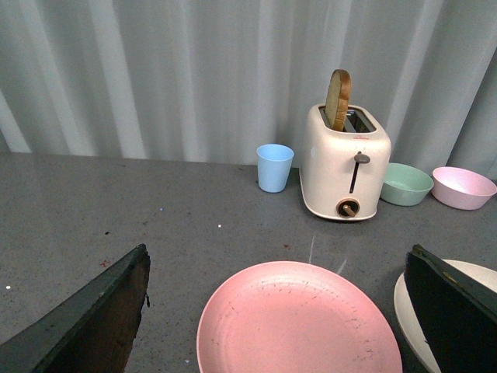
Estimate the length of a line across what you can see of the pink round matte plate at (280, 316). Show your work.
Physical span ≈ 22.6 cm
Edges: (201, 317), (384, 317)
Span in pixels = 384 − 201 = 183 px
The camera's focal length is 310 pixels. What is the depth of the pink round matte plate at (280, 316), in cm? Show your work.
Depth = focal length × physical span / span in pixels = 310 × 22.6 / 183 = 38.3 cm
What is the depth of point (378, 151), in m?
0.509
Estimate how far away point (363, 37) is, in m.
0.640
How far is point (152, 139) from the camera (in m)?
0.770
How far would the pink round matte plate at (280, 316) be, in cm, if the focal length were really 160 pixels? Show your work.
Depth = focal length × physical span / span in pixels = 160 × 22.6 / 183 = 19.8 cm
